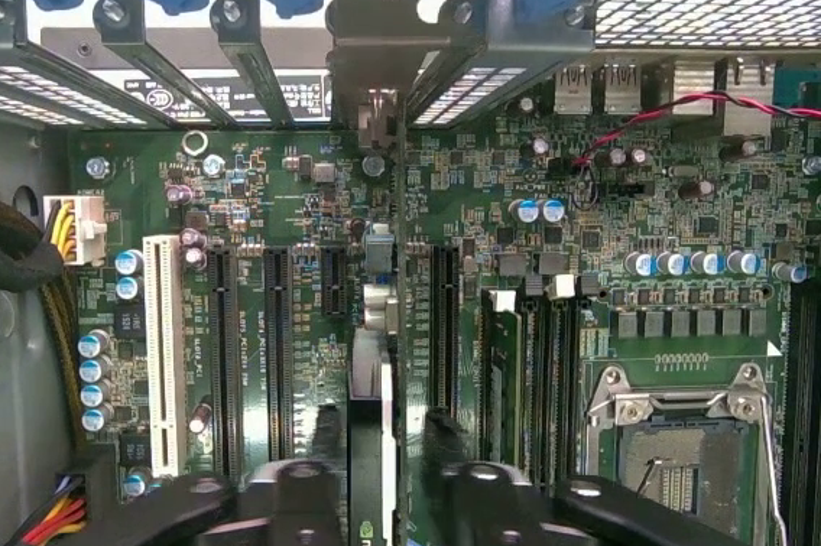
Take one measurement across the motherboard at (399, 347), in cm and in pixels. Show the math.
Real size ≈ 27.0 cm
Edges: (84, 363), (790, 328)
Size in pixels = √((790 − 84)² + (363 − 328)²) = 707 px
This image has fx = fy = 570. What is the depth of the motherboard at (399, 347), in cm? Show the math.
Depth = focal length × real size ÷ size in pixels = 570 × 27.0 ÷ 707 = 21.8 cm
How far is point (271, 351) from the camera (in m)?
0.21
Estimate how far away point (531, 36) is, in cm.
10.2
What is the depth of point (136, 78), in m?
0.13
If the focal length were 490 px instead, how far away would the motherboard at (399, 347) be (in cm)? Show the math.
Depth = focal length × real size ÷ size in pixels = 490 × 27.0 ÷ 707 = 18.7 cm
